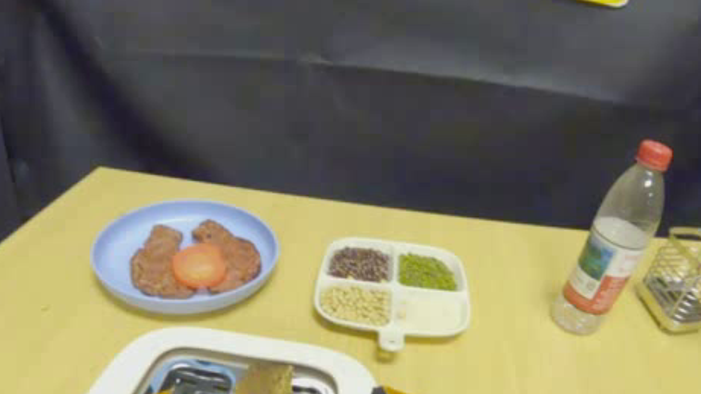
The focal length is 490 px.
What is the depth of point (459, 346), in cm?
43.4
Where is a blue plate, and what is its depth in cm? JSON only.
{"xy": [180, 213], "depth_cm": 60.0}
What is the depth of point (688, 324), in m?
0.409
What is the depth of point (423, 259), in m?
0.552
